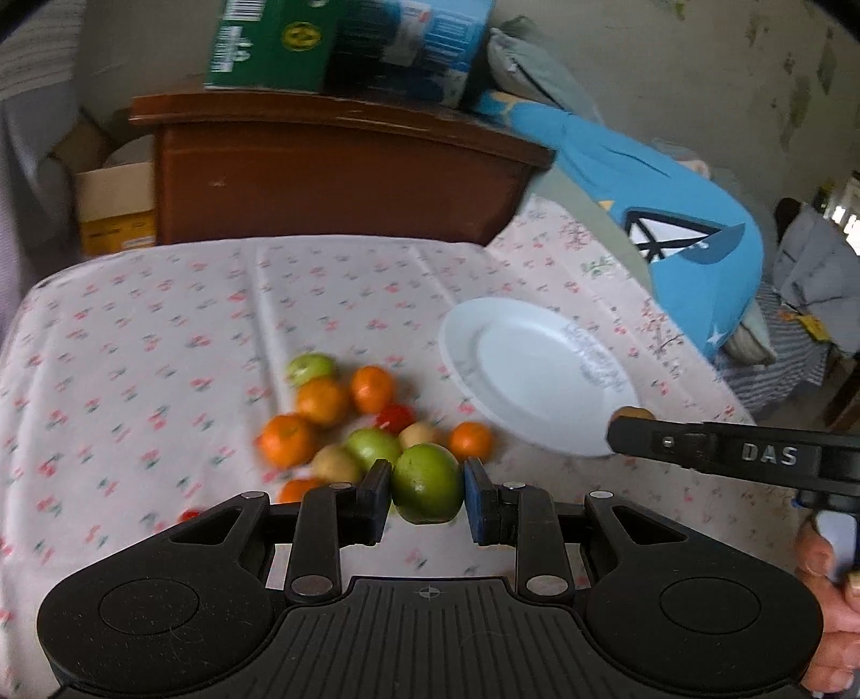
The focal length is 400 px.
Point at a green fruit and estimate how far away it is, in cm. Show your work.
Pixel: (427, 484)
Edge pixels: (426, 443), (428, 523)
Apparent span = sqrt((428 - 426)^2 + (523 - 443)^2) = 80 px
True span: about 2.9 cm
Distance = focal length * true span / apparent span = 400 * 2.9 / 80 = 14.5 cm
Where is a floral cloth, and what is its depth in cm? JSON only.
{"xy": [161, 322], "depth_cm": 27.4}
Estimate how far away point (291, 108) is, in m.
0.299
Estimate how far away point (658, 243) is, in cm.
34.9
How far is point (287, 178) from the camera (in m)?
0.363
